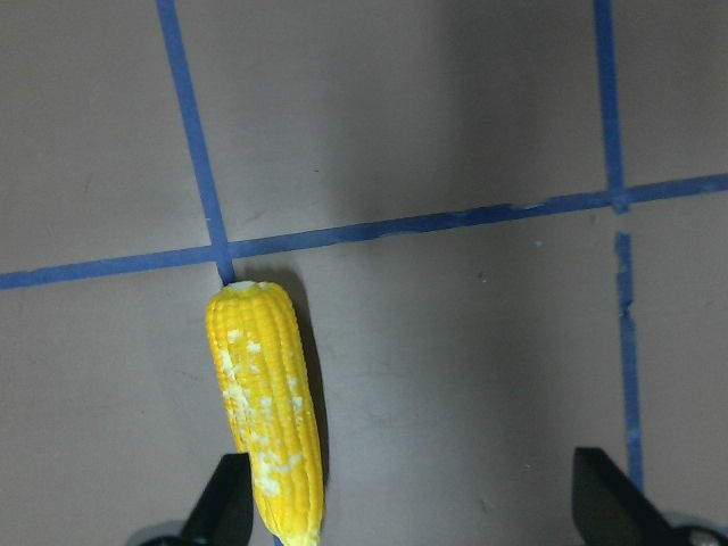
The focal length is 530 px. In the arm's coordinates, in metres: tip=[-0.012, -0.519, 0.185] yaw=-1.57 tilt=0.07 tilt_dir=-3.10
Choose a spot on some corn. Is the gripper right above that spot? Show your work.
Corn: pixel (254, 336)
Where the gripper would land: (388, 320)
Error right in the image ≈ -0.071 m
Error up in the image ≈ 0.006 m, ignoring height (the point only appears below the landing spot because of the viewpoint)
Image right, in the arm's axes = (cos(yaw), sin(yaw)) = (cos(-1.57), sin(-1.57)) = (0.001, -1.000)
Image up, in the arm's axes = (-sin(yaw), cos(yaw)) = (1.000, 0.001)
Move = error right * image right + error up * image up = -0.071 * (0.001, -1.000) + 0.006 * (1.000, 0.001) = (0.006, 0.071) m
New position = tip + move = (-0.012, -0.519) + (0.006, 0.071) = (-0.006, -0.448) m
Length of the move = sqrt(0.006^2 + 0.071^2) = 0.071 m
Lined up (within 0.02 m)? 0.071 >= 0.02, so no
